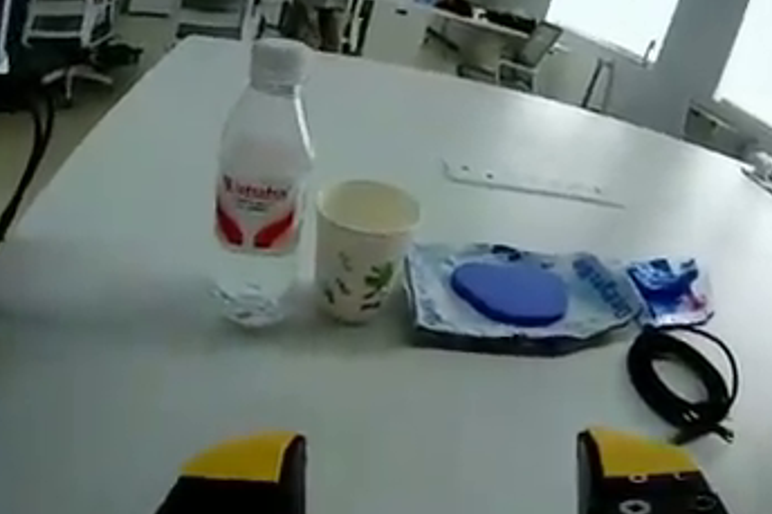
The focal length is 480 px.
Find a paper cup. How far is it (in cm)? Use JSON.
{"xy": [366, 265], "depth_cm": 28.7}
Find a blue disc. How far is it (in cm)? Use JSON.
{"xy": [521, 295], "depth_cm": 38.5}
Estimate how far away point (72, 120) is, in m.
1.939
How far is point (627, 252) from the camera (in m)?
0.547
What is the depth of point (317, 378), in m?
0.271
